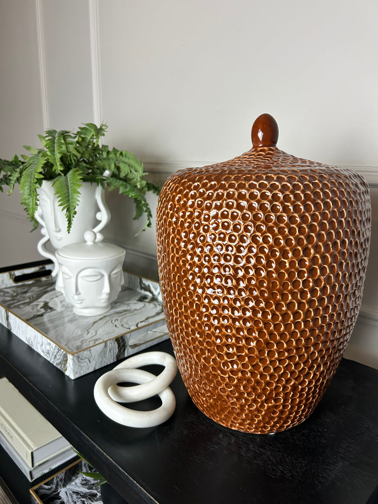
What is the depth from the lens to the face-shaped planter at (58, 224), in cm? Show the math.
Edges: (53, 187), (53, 275)
Physical span across the view ≈ 22.0 cm
Span in pixels = 275 - 187 = 88 px
Focal length ≈ 370 px
Depth = focal length * physical span / span in pixels = 370 * 22.0 / 88 = 92.5 cm
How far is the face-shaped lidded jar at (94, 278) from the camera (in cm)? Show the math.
Edges: (90, 230), (90, 316)
Physical span across the view ≈ 18.8 cm
Span in pixels = 316 - 230 = 86 px
Depth = focal length * physical span / span in pixels = 370 * 18.8 / 86 = 80.9 cm
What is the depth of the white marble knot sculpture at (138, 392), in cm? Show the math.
Edges: (93, 393), (173, 393)
Physical span across the view ≈ 12.0 cm
Span in pixels = 173 - 93 = 80 px
Depth = focal length * physical span / span in pixels = 370 * 12.0 / 80 = 55.5 cm
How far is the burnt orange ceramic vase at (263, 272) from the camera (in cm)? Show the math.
Edges: (265, 113), (265, 433)
Physical span across the view ≈ 35.9 cm
Span in pixels = 433 - 113 = 320 px
Depth = focal length * physical span / span in pixels = 370 * 35.9 / 320 = 41.5 cm
